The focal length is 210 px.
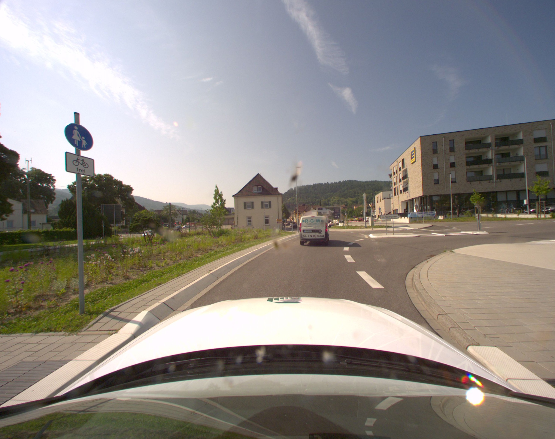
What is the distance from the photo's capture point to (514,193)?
4013 cm

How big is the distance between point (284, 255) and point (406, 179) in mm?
54350

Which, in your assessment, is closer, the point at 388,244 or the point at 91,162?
the point at 91,162

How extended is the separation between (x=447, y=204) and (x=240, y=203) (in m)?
48.6

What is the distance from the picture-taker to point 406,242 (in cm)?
1345

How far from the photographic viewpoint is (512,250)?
8.43 meters

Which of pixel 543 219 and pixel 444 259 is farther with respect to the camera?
pixel 543 219

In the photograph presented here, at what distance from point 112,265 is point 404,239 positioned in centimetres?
1692

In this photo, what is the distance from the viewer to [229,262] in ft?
23.0

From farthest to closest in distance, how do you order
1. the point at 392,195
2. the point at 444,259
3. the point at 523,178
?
1. the point at 392,195
2. the point at 523,178
3. the point at 444,259

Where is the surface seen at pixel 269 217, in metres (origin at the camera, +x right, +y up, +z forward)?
(-2.97, 0.18, 50.62)

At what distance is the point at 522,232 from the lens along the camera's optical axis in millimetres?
16125

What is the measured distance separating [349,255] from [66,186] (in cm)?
8466

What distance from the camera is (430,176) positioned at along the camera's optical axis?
4217 cm

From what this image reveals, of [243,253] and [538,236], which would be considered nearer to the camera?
[243,253]

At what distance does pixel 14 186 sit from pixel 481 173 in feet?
405

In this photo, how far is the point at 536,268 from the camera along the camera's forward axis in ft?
17.8

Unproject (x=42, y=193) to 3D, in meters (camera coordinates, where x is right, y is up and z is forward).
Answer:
(-77.87, 7.98, 67.79)

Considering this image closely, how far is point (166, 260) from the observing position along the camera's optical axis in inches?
327

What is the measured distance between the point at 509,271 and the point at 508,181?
5063 cm

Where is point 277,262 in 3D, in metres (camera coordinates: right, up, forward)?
(-0.13, -1.61, 7.64)

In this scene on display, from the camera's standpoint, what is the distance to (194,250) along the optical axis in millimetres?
9769

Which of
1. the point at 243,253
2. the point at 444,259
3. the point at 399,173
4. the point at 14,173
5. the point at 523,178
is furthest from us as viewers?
the point at 399,173
